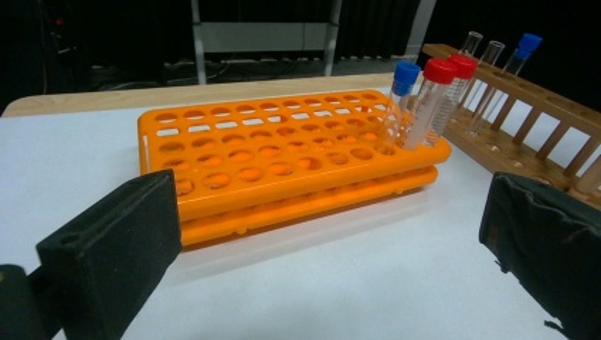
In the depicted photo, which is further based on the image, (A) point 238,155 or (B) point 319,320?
(A) point 238,155

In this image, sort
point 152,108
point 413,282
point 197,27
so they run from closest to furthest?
point 413,282 → point 152,108 → point 197,27

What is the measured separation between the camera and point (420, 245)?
237 mm

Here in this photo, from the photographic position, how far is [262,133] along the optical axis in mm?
255

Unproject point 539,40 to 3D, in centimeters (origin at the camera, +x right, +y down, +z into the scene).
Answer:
(22.5, -12.3, 28.7)

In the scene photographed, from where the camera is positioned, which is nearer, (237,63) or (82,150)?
(82,150)

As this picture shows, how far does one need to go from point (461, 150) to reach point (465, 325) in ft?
0.72

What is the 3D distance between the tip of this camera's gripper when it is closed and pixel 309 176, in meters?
0.10

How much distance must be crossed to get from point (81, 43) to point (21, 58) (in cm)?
64.7

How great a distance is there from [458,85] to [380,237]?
12.8 cm

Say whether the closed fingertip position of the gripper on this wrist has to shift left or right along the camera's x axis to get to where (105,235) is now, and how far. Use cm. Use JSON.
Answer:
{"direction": "left", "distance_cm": 4.7}

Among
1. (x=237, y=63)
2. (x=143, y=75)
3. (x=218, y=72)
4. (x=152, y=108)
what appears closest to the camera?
(x=152, y=108)

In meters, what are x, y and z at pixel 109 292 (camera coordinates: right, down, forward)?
(-0.038, 0.024, 0.060)

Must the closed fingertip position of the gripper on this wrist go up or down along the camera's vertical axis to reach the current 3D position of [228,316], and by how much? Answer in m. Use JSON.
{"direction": "down", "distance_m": 0.078}

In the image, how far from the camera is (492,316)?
0.645ft

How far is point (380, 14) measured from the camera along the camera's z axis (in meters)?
2.32

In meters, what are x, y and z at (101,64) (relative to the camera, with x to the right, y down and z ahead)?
(-1.152, -0.615, 1.766)

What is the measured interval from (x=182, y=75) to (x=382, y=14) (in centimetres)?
153.4

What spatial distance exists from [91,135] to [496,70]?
0.43 metres

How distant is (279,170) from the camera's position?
0.717 ft

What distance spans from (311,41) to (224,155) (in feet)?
5.68

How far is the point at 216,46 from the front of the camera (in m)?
1.62

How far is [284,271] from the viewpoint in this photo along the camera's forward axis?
20.7cm

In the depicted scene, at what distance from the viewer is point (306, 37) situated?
1756 millimetres

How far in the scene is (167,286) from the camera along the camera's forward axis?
0.623 feet

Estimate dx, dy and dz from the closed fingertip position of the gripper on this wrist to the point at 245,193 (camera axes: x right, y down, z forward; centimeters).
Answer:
(-4.4, 0.7, 8.4)

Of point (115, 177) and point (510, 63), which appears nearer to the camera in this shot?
point (115, 177)
